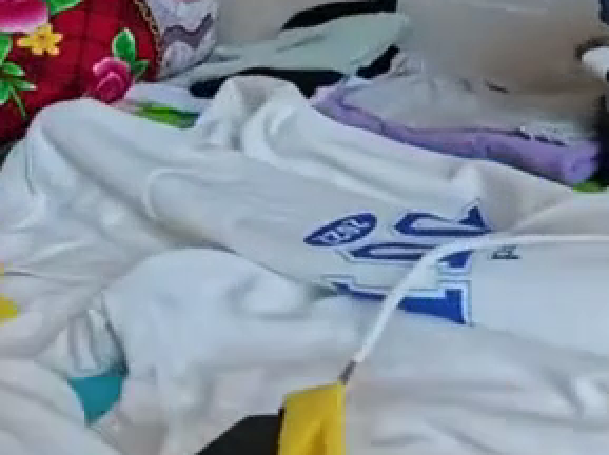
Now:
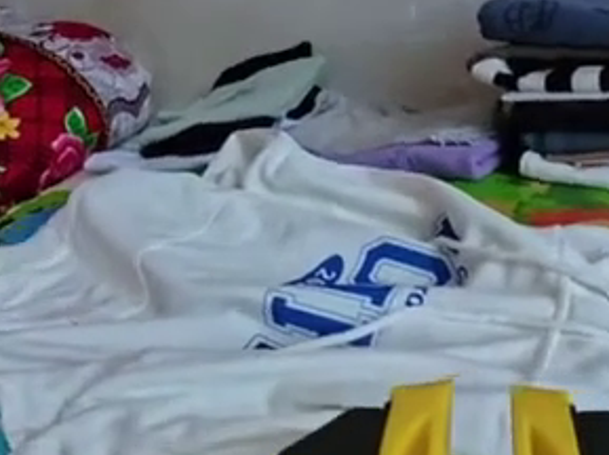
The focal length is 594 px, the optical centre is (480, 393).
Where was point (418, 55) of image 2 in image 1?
[517, 29]
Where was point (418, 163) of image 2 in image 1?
[500, 154]
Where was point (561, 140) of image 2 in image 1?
out of view
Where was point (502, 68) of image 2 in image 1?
out of view
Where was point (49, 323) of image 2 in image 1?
[24, 289]
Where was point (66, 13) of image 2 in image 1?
out of view
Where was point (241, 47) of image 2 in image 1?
out of view
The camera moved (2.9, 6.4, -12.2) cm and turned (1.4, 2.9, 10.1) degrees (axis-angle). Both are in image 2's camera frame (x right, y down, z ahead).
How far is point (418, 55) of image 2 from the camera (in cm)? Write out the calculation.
Match in image 1: (517, 29)
Lens distortion: too large to triangulate
Depth: about 101.1 cm
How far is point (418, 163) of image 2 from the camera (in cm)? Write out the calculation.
Match in image 1: (500, 154)
Lens distortion: too large to triangulate
Depth: about 76.8 cm
